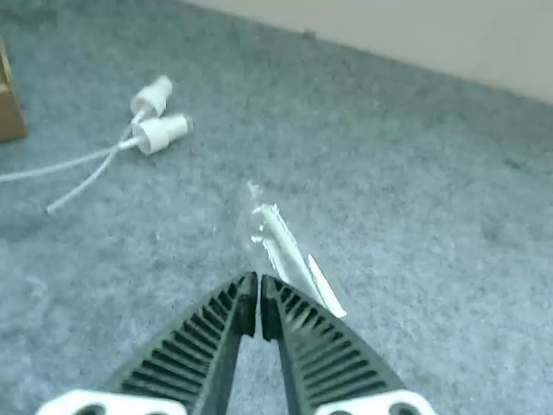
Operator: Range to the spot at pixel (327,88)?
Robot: Approximately 38.7 cm.
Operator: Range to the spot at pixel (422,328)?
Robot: Approximately 25.5 cm.
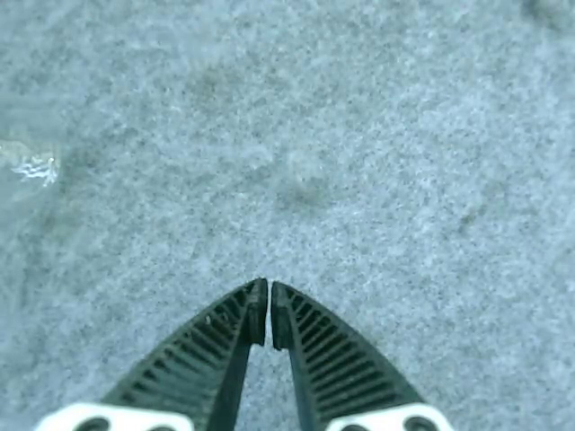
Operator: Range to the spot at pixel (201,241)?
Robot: Approximately 14.6 cm.
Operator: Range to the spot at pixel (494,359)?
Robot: Approximately 13.4 cm.
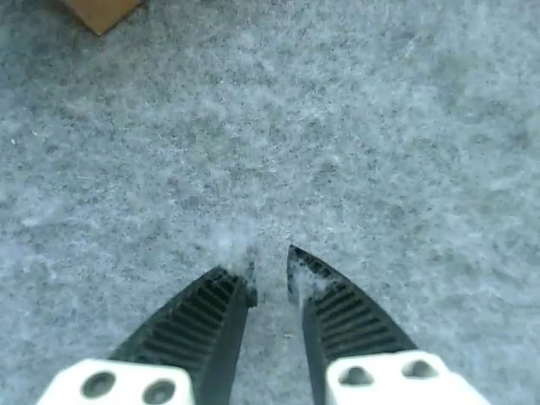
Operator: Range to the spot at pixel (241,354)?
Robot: Approximately 13.3 cm.
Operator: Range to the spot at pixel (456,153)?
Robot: Approximately 13.5 cm.
